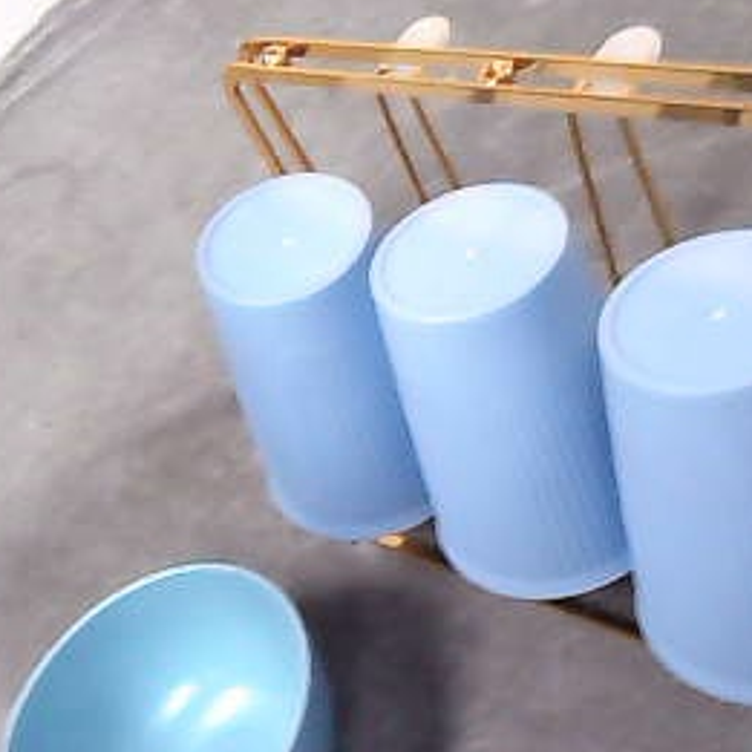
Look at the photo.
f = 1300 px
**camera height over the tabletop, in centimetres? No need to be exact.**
The lens's height over the tabletop is 36 centimeters.

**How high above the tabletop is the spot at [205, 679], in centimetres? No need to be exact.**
The spot at [205, 679] is 2 centimeters above the tabletop.

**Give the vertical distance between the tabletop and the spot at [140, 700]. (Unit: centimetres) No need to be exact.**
Measured up from the tabletop, the spot at [140, 700] is at 3 centimeters.

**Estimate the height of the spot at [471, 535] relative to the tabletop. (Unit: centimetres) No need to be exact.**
Measured up from the tabletop, the spot at [471, 535] is at 7 centimeters.

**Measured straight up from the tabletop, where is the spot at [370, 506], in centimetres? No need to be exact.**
The spot at [370, 506] is 6 centimeters above the tabletop.

